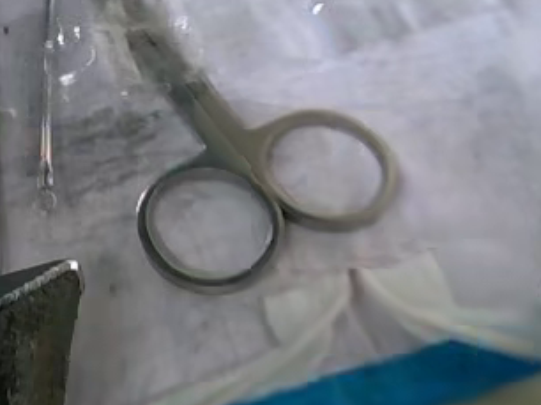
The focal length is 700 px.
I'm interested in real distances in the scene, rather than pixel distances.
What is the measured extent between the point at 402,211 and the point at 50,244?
0.06 meters

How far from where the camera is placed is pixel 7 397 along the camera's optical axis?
71mm

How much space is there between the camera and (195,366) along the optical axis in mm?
99

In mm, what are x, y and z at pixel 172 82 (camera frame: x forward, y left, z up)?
(139, 19, 24)

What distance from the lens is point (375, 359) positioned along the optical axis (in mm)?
103

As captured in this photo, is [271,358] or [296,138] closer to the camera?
[271,358]

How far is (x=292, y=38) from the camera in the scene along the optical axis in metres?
0.15

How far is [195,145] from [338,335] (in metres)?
0.04

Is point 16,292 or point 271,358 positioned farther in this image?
point 271,358

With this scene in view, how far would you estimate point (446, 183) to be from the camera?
0.12m

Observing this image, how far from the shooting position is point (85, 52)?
14.5 cm

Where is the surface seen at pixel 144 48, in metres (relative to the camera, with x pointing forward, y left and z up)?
(0.145, 0.026, 0.032)

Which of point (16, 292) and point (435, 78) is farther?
point (435, 78)

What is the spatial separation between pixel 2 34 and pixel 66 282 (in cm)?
7.7

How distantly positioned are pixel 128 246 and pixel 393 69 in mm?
65

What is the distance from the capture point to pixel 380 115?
133 mm

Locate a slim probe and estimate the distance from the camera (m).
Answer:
(48,45), 0.147 m

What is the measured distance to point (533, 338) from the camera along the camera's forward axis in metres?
0.11
